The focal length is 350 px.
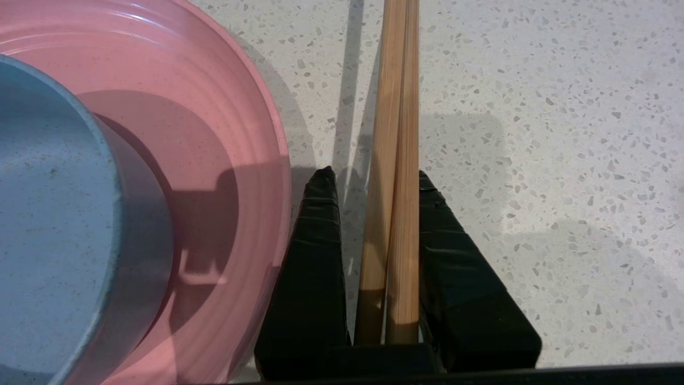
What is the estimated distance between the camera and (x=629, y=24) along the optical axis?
0.177m

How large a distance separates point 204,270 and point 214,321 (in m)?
0.022

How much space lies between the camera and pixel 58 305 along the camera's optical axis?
13.5 cm

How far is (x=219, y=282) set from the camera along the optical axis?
5.63 inches

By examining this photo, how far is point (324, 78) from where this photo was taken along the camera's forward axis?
0.537ft

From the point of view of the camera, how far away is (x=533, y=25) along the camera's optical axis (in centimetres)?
17.4

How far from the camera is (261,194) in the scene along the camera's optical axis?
14.5 centimetres

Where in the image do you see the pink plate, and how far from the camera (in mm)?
(234, 107), 153 mm

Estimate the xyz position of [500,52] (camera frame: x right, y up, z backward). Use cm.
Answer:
(7.9, 7.2, -17.0)

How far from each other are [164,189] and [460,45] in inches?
6.12

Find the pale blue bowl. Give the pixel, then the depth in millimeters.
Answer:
[53, 213], 143 millimeters

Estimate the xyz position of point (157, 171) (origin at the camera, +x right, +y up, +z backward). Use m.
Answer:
(-0.082, 0.012, -0.154)

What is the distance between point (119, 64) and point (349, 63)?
0.356 ft

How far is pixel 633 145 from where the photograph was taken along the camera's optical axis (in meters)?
0.159

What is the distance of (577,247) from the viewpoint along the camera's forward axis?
0.478 feet

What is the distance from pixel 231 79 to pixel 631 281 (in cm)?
19.0
